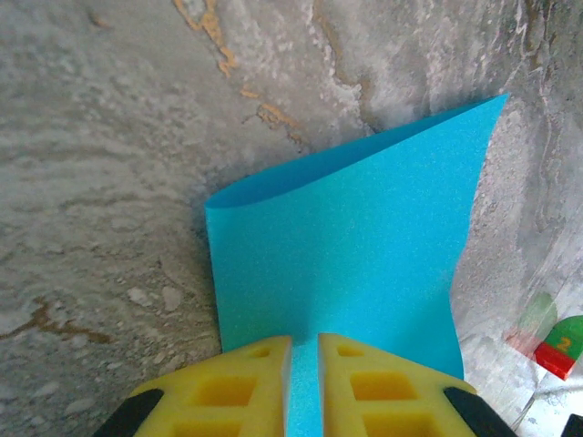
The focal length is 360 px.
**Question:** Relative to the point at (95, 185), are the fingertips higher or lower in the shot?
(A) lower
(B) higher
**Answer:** (A) lower

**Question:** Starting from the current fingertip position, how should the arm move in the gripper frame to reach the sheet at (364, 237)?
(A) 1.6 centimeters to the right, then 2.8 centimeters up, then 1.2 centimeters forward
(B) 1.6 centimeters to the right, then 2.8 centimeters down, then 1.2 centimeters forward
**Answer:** (A) 1.6 centimeters to the right, then 2.8 centimeters up, then 1.2 centimeters forward

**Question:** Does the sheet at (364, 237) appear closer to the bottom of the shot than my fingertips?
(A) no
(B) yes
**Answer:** (A) no

